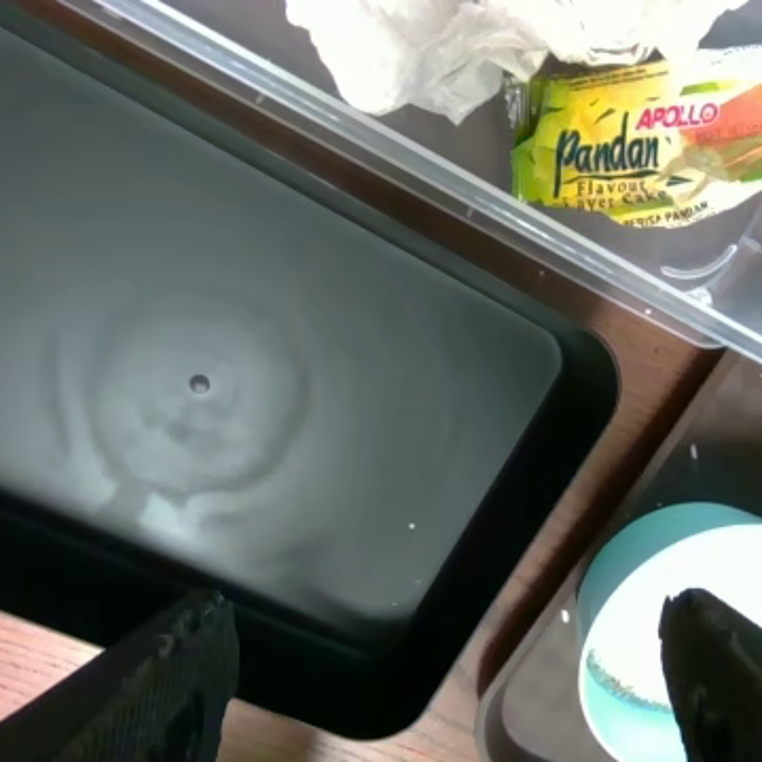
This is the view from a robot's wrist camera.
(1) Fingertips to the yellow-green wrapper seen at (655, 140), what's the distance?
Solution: Approximately 210 mm.
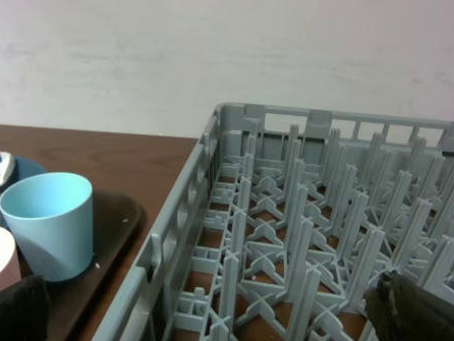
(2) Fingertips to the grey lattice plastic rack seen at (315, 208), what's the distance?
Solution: Approximately 333 mm.
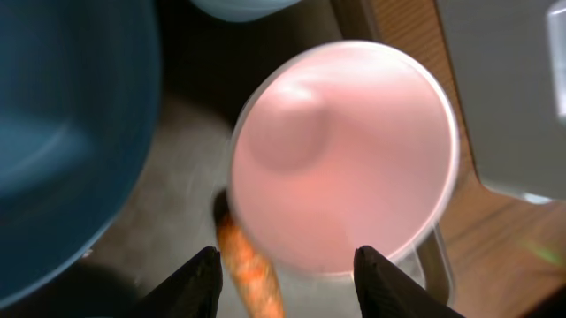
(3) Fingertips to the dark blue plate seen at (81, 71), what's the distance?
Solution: Approximately 127 mm.
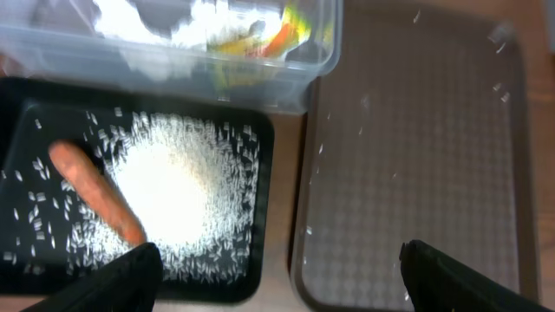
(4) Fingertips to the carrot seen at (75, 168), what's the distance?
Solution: Approximately 253 mm.
